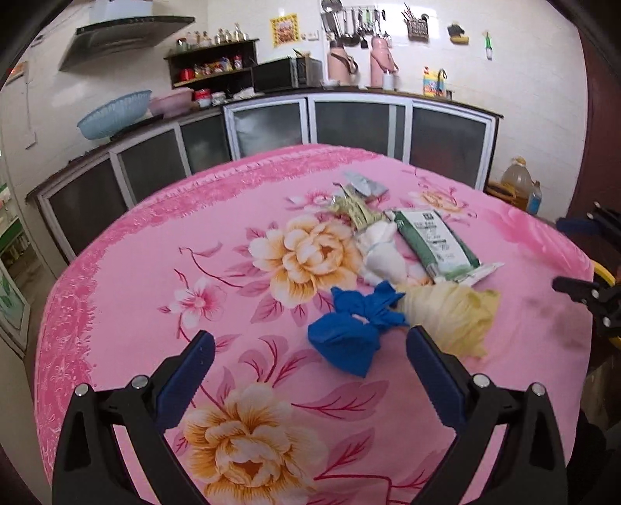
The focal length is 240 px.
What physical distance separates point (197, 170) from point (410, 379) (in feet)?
5.58

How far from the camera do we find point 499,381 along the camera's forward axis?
0.13 metres

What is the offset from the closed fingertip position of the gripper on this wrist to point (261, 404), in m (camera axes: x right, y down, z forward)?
(-0.032, 0.060, 0.009)

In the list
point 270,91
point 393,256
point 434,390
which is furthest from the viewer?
point 270,91

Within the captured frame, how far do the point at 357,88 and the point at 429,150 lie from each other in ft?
1.88

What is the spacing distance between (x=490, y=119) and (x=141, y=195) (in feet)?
6.47

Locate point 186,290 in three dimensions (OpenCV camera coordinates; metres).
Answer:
(-0.132, 0.028, 0.231)

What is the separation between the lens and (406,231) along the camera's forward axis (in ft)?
0.90

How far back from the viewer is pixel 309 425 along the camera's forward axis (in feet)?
0.42

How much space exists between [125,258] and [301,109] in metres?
1.37

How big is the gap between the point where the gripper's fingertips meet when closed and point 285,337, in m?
0.06

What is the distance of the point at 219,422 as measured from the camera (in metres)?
0.13

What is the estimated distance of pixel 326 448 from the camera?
0.376ft

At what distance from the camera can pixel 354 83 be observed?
1396 millimetres

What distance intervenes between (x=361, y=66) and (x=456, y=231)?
5.684 feet

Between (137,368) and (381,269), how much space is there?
23.5 centimetres

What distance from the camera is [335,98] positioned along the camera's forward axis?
112.4cm

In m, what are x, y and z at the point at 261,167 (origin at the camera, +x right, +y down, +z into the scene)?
(-0.115, -0.228, 0.522)

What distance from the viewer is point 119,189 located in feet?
2.99

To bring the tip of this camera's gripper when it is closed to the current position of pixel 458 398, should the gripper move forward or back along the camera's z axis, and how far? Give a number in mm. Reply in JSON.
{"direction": "back", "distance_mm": 71}

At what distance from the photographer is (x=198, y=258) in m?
0.27

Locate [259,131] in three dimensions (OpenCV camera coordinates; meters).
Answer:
(-0.352, -0.929, 1.463)

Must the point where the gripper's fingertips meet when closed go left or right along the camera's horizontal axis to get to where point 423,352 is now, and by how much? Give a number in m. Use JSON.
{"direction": "right", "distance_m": 0.050}

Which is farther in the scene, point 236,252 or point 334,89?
point 334,89

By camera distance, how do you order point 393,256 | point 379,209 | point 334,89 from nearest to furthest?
point 393,256 → point 379,209 → point 334,89

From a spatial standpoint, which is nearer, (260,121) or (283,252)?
(283,252)

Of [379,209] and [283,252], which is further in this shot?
[379,209]
